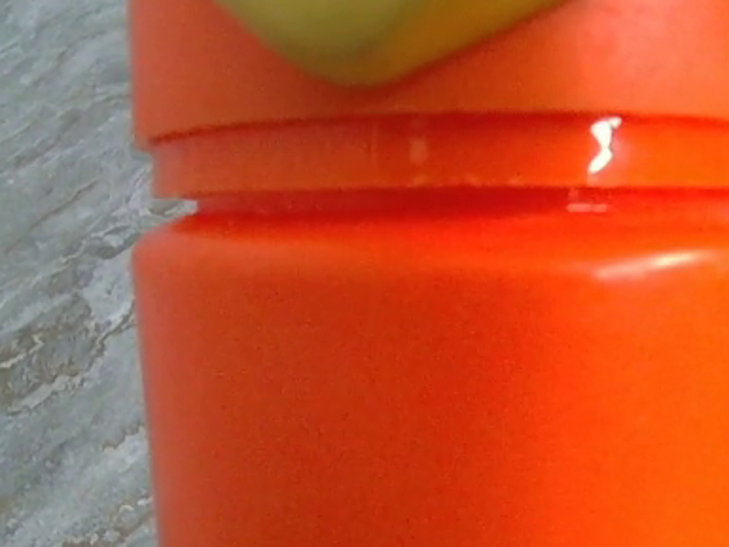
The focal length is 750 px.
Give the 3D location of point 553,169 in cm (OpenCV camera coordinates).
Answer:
(1.1, -0.6, 4.4)

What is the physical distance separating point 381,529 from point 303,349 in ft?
0.040

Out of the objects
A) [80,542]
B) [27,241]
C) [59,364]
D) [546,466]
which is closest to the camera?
[546,466]

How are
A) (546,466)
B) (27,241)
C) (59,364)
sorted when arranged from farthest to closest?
(27,241) → (59,364) → (546,466)

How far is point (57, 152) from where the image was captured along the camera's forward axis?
1.545 ft

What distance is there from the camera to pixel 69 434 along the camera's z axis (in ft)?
1.136

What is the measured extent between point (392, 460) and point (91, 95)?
509 mm

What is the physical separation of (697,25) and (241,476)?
0.041 meters

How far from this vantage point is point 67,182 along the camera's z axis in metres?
0.454

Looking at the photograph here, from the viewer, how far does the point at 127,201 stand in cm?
44.4

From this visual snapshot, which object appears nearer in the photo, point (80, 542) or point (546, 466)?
point (546, 466)

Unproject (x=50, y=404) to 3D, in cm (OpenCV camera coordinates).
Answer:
(-14.3, 6.0, 35.7)

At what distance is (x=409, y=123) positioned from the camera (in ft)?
0.150

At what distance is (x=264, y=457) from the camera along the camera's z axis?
0.162 feet

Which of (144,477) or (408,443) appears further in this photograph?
(144,477)

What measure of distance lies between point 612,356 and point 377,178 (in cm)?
1.8

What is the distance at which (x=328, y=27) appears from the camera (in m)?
0.044

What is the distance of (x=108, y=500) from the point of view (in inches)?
12.81

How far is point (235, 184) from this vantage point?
0.171 ft

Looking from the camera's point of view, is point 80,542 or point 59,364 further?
point 59,364

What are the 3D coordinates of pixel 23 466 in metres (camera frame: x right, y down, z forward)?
(-0.146, 0.084, 0.336)
